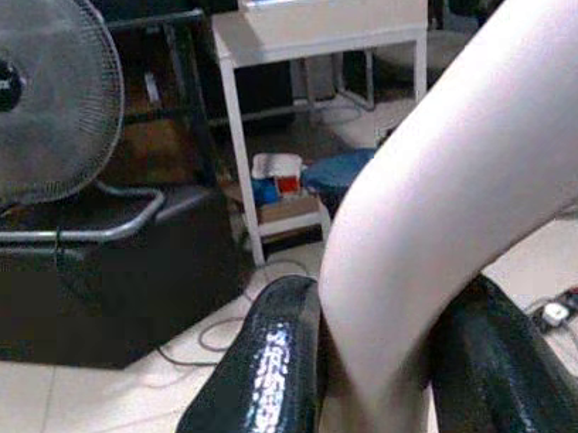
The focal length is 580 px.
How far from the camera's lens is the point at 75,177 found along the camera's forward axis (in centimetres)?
120.9

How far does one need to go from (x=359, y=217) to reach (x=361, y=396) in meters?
0.027

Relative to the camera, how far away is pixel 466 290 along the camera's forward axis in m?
0.078

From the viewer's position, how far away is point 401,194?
0.234 ft

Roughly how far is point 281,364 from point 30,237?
127.9 centimetres

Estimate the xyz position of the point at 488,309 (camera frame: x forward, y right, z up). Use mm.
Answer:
(75, 27, -13)

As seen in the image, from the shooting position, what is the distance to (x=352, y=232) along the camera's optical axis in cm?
7.7

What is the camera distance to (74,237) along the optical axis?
1.204m

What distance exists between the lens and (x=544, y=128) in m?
0.064

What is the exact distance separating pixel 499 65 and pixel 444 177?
0.047 feet

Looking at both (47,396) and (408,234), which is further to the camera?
(47,396)

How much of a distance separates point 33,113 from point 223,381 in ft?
3.985

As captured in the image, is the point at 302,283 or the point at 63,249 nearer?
the point at 302,283

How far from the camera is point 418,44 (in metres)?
1.505

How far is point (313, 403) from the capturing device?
0.064 metres

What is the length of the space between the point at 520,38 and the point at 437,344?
42 millimetres

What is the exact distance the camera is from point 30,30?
115.0 cm

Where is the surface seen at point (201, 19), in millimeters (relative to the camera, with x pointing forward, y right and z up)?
(1373, -201, 458)

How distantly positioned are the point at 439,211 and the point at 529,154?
0.040ft

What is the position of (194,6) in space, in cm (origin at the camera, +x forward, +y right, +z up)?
(137.8, -21.8, 48.9)
